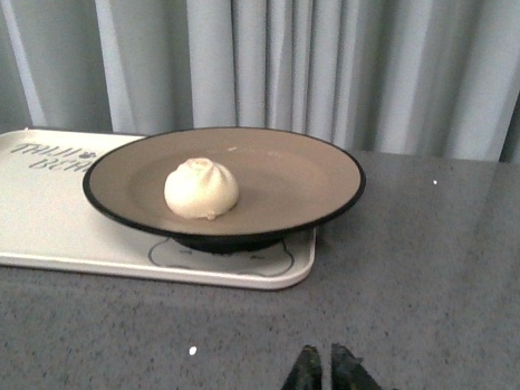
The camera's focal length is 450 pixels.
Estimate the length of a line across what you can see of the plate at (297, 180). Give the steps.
True span ≈ 21.1 cm
Edges: (84, 189), (363, 189)
Apparent span = 363 − 84 = 279 px
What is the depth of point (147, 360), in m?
0.256
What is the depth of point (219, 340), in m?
0.272
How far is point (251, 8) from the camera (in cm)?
48.5
